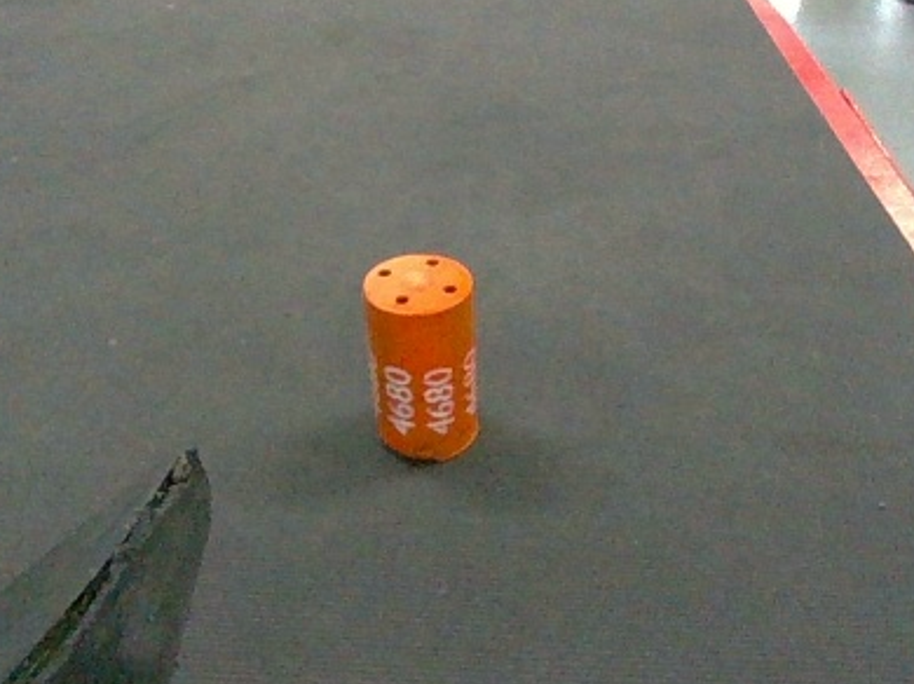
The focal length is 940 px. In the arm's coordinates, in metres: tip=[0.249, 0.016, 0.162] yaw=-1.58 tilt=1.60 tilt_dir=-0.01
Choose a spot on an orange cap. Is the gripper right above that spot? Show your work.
Orange cap: at (420, 293)
Where the gripper would land: below the picture
Error right in the picture ≈ -0.048 m
Error up in the picture ≈ 0.233 m
Picture right, in the arm's axes = (cos(yaw), sin(yaw)) = (cos(-1.58), sin(-1.58)) = (-0.009, -1.000)
Picture up, in the arm's axes = (-sin(yaw), cos(yaw)) = (1.000, -0.009)
Move = error right · picture right + error up · picture up = -0.048 · (-0.009, -1.000) + 0.233 · (1.000, -0.009) = (0.233, 0.046) m
Target = tip + move = (0.249, 0.016) + (0.233, 0.046) = (0.482, 0.062) m
Length of the move = √(0.233² + 0.046²) = 0.237 m
Lined up (within 0.02 m)? 0.237 ≥ 0.02, so no
